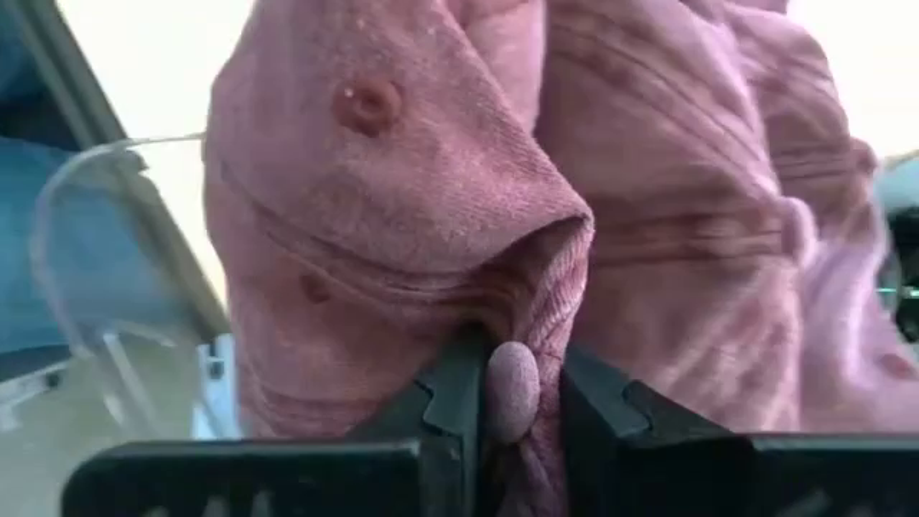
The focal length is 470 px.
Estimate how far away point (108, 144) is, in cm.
23.2
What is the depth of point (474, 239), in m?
0.086
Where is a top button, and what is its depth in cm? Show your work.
Position in the image: (368, 99)
Endpoints: (367, 79), (367, 135)
Apparent size = 135 - 79 = 56 px
True size ≈ 1.0 cm
Depth = focal length * true size / apparent size = 470 * 1.0 / 56 = 8.4 cm
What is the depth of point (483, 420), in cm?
8.2
